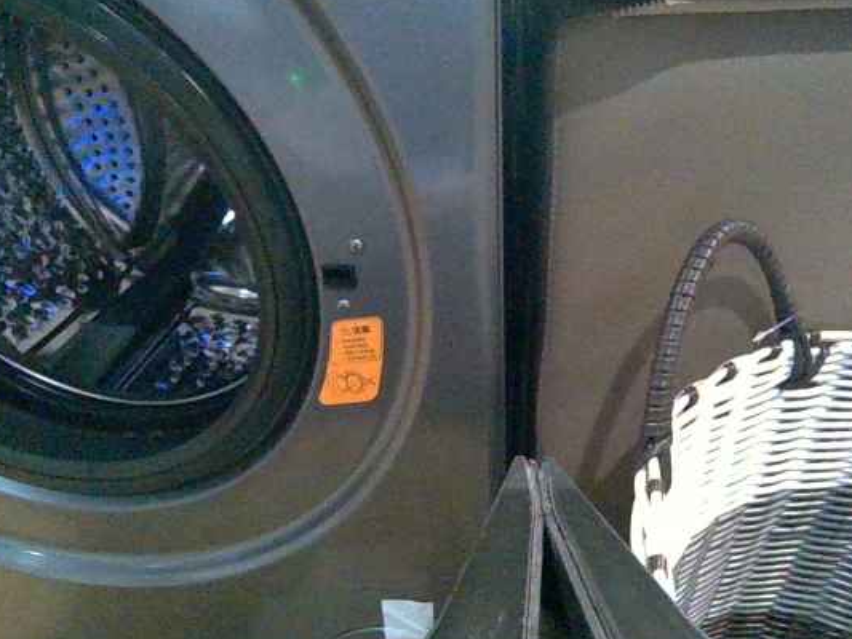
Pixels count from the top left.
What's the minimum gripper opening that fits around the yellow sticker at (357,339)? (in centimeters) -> 3.0
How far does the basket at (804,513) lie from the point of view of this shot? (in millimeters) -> 415
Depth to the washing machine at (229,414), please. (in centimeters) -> 40.9
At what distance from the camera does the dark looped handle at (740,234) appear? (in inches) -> 11.3
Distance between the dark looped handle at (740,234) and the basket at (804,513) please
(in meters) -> 0.230
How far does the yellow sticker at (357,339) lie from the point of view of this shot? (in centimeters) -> 36.1
